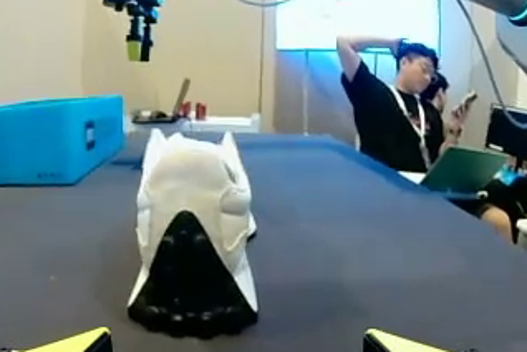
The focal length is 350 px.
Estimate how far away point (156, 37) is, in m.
2.44
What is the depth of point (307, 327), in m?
0.24
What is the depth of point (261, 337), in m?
0.23
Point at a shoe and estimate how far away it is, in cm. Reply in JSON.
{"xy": [191, 228], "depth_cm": 20.2}
